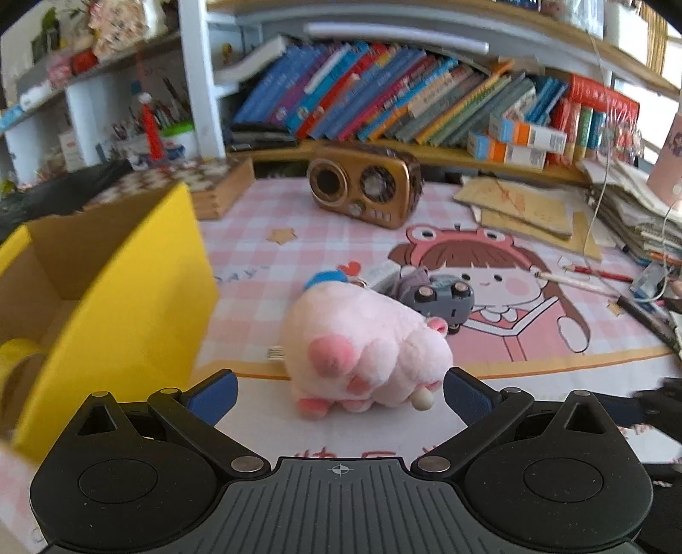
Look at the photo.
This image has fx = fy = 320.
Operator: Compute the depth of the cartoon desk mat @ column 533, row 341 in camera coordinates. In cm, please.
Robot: The distance from the camera to the cartoon desk mat @ column 533, row 341 comes out to 24.2 centimeters.
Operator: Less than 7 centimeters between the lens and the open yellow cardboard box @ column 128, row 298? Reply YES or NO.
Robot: NO
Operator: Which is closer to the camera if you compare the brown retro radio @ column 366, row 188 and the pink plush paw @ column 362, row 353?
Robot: Weighing the brown retro radio @ column 366, row 188 against the pink plush paw @ column 362, row 353 for camera distance, the nearer is the pink plush paw.
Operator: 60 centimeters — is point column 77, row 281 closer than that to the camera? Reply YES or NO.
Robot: YES
